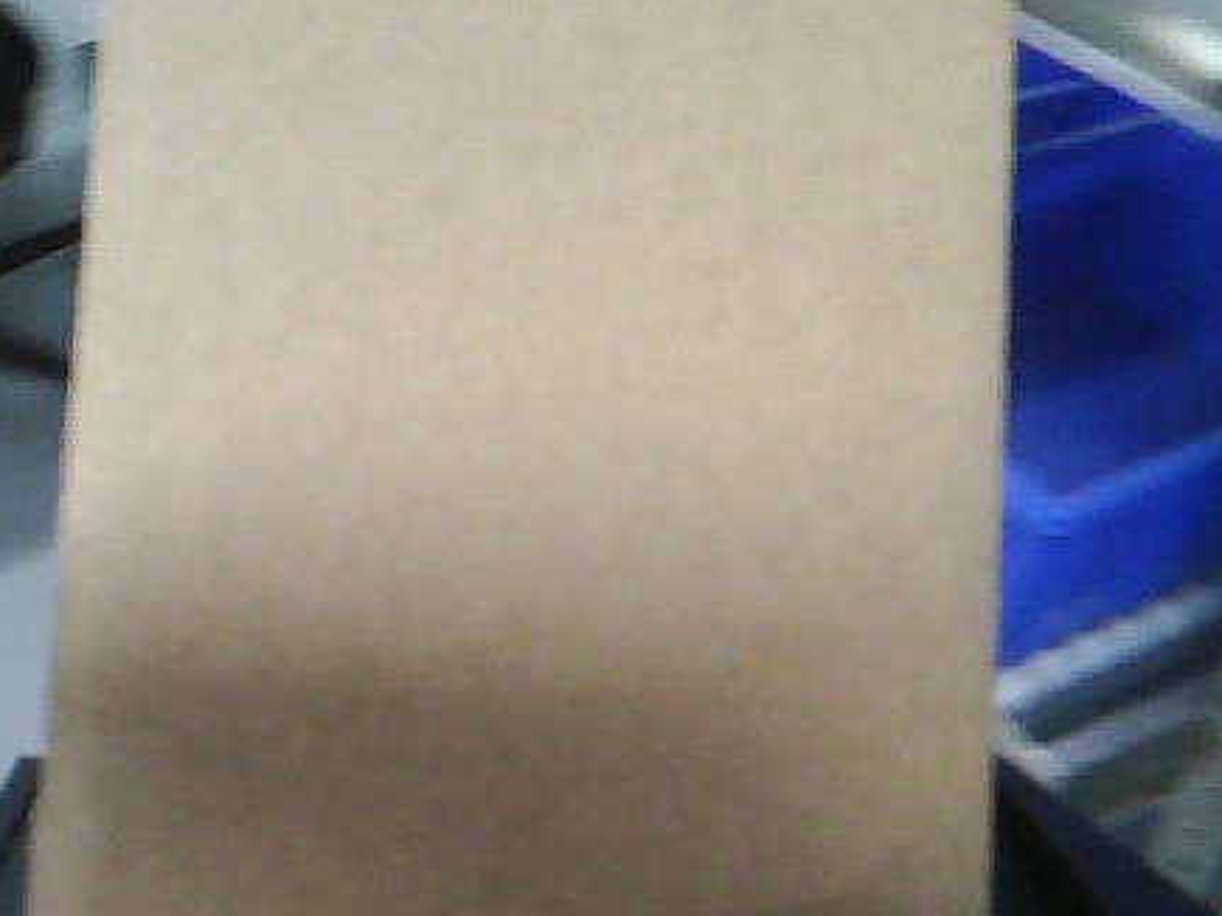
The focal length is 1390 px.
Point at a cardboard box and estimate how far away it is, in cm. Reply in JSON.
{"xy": [529, 400], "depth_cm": 8.0}
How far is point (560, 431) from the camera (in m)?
0.080
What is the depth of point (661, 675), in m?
0.079
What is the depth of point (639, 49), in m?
0.084
